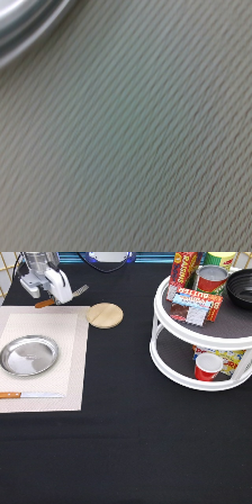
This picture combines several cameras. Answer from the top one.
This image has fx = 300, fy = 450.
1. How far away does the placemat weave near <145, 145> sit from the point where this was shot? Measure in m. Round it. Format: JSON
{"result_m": 0.16}
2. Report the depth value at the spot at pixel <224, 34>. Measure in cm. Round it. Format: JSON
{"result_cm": 16}
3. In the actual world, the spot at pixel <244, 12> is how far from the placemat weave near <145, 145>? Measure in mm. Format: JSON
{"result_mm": 68}
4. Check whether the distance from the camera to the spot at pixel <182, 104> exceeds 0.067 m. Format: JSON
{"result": true}
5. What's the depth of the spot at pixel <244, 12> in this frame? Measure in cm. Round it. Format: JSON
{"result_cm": 15}
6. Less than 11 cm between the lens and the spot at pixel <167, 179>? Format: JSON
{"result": false}
